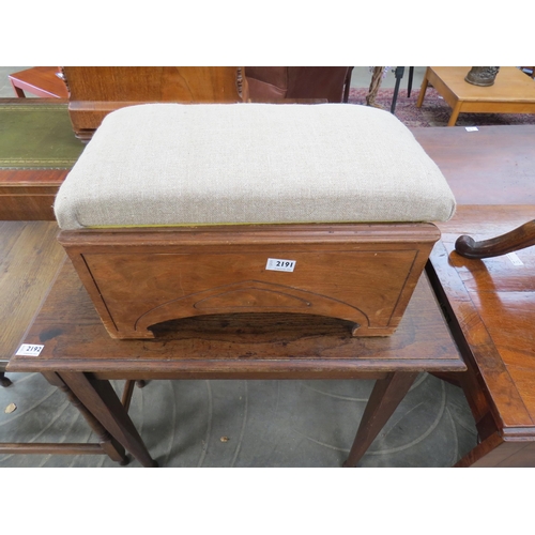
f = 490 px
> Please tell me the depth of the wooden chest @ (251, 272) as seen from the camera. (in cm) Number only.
74.3
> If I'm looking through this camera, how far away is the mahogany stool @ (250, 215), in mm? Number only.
675
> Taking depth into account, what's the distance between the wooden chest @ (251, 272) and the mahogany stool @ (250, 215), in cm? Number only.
10.4
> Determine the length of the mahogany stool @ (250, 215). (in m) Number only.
0.567
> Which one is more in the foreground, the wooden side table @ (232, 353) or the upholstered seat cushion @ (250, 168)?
upholstered seat cushion
